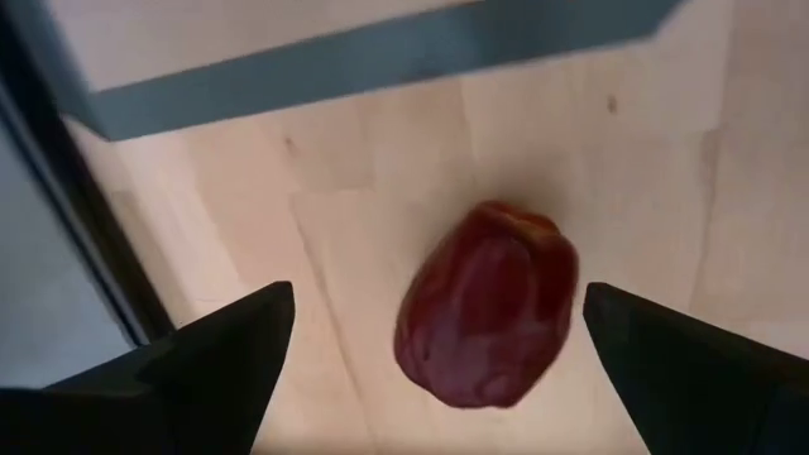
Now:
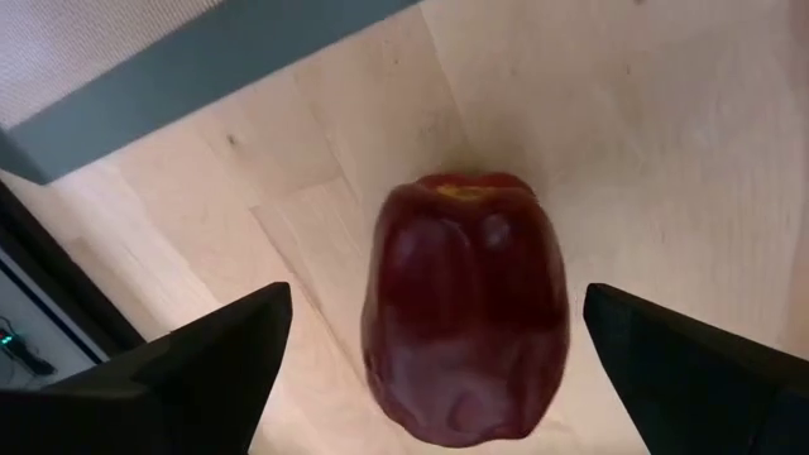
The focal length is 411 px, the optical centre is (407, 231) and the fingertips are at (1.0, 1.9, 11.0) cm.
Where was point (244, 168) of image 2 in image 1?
[293, 164]
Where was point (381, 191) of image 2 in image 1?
[401, 202]
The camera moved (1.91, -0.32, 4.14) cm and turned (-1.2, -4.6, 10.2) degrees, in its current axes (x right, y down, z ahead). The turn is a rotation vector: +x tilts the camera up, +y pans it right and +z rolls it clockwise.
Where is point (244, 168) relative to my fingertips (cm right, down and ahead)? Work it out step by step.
In image 1: (293, 164)
Lens distortion: small
Without the rotation = (293, 164) rotated by (1.2, 4.6, -10.2) degrees = (317, 175)
Parallax in x = 317 − 244 = 73 px
Pixels from centre = 317 − 407 = -90 px
Depth = (focal length × move right − pixels from centre × move ahead) ÷ parallax = (411 × 1.91 − (-90) × 4.14) ÷ 73 = (785.01 − (-372.6)) ÷ 73 = 1157.61 ÷ 73 = 15.9 cm
Right of the camera = (x − centre x) × depth ÷ focal length = (244 − 407) × 15.9 ÷ 411 = -6.3 cm
Down from the camera = (y − centre y) × depth ÷ focal length = (168 − 231) × 15.9 ÷ 411 = -2.4 cm
Offset = (right, down, depth) − fingertips = (-6.3, -2.4, 15.9) − (1.0, 1.9, 11.0) = (-7.3, -4.3, 4.9) cm
Would closing now pinch that exact spot? no
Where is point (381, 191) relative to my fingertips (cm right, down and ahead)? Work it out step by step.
In image 1: (401, 202)
Lens distortion: small
Without the rotation = (401, 202) rotated by (1.2, 4.6, -10.2) degrees = (428, 192)
Parallax in x = 428 − 381 = 47 px
Pixels from centre = 428 − 407 = 21 px
Depth = (focal length × move right − pixels from centre × move ahead) ÷ parallax = (411 × 1.91 − 21 × 4.14) ÷ 47 = (785.01 − 86.94) ÷ 47 = 698.07 ÷ 47 = 14.9 cm
Right of the camera = (x − centre x) × depth ÷ focal length = (381 − 407) × 14.9 ÷ 411 = -0.9 cm
Down from the camera = (y − centre y) × depth ÷ focal length = (191 − 231) × 14.9 ÷ 411 = -1.5 cm
Offset = (right, down, depth) − fingertips = (-0.9, -1.5, 14.9) − (1.0, 1.9, 11.0) = (-1.9, -3.4, 3.9) cm
Would closing now pinch that exact spot? no
